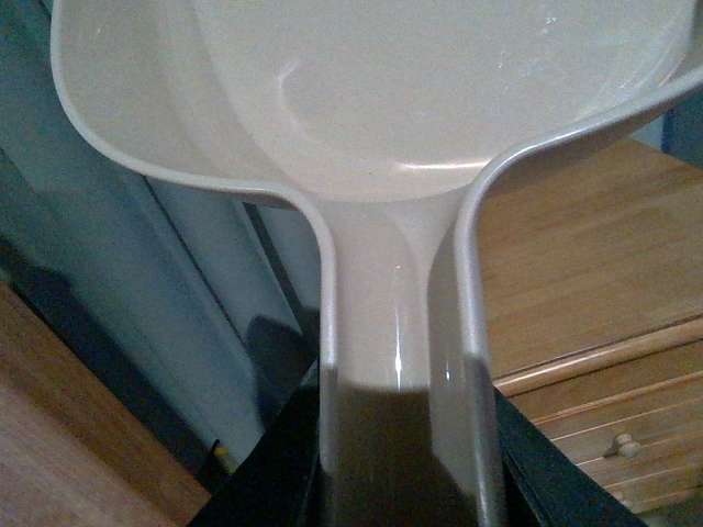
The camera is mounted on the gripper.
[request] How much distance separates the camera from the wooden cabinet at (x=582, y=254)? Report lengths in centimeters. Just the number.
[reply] 52.4
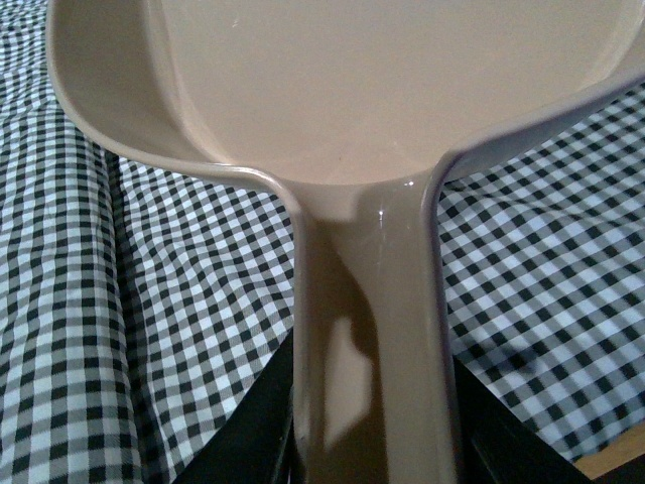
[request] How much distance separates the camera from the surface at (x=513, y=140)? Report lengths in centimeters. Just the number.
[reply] 8.5
